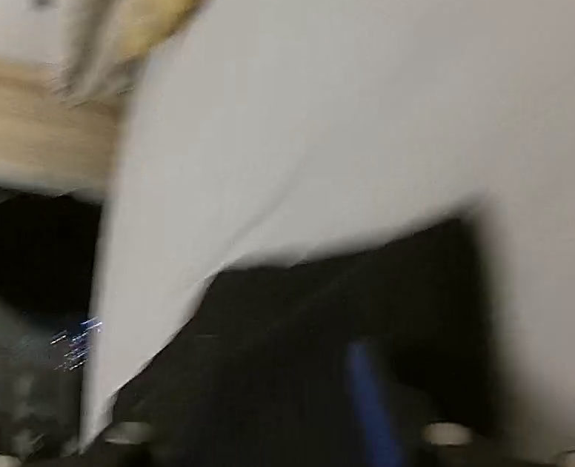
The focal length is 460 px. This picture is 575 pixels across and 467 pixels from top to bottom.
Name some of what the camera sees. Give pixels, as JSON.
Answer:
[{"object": "pants", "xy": [357, 309]}]

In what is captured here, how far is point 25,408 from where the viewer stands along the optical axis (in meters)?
2.308

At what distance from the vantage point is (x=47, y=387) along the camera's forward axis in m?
2.417

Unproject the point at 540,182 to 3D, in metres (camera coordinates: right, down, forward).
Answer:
(0.085, -0.017, 0.138)

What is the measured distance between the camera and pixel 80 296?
199.5 cm

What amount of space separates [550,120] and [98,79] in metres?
1.789

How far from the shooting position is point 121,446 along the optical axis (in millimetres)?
76

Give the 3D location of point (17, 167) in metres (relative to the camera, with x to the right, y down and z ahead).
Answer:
(-1.518, -0.367, 2.250)

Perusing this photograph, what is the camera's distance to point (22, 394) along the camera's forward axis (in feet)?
7.620

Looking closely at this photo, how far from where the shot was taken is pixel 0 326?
2.350m

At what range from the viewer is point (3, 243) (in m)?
1.868

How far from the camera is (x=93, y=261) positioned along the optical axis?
6.691 ft
